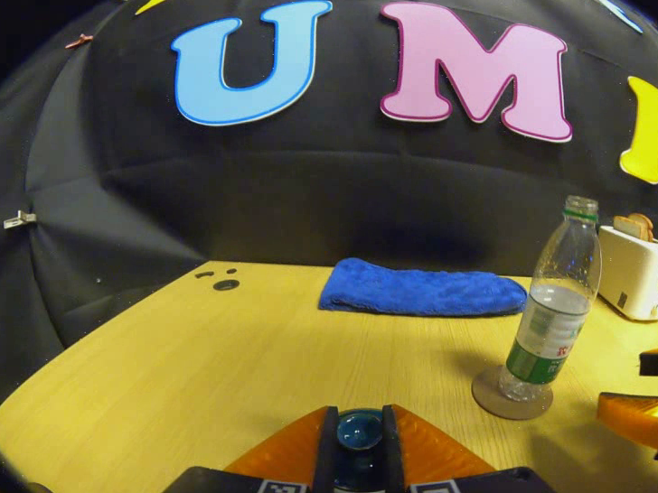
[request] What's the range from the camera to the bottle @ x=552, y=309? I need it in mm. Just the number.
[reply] 174
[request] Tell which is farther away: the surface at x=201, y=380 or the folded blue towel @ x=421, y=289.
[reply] folded blue towel @ x=421, y=289
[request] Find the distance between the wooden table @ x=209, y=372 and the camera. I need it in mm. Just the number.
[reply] 294
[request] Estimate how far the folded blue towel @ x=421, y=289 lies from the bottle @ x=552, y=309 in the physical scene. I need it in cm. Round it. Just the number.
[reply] 30
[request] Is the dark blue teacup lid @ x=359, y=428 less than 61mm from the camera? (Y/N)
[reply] N
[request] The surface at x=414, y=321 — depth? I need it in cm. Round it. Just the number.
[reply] 40
